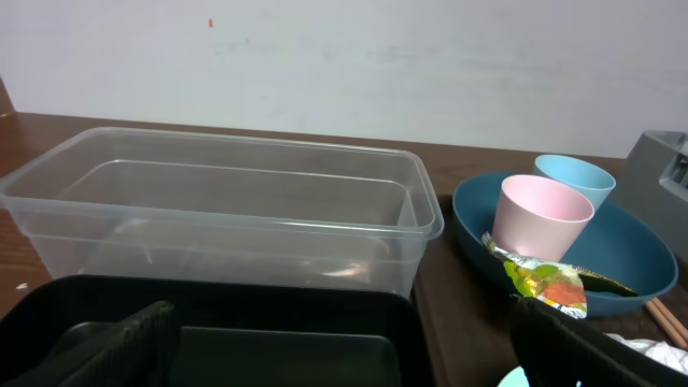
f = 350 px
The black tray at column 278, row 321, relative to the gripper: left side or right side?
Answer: Left
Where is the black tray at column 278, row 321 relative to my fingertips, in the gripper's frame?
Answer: 51 mm to the left, 133 mm down, 126 mm forward
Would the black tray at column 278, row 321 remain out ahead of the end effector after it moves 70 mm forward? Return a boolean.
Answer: True
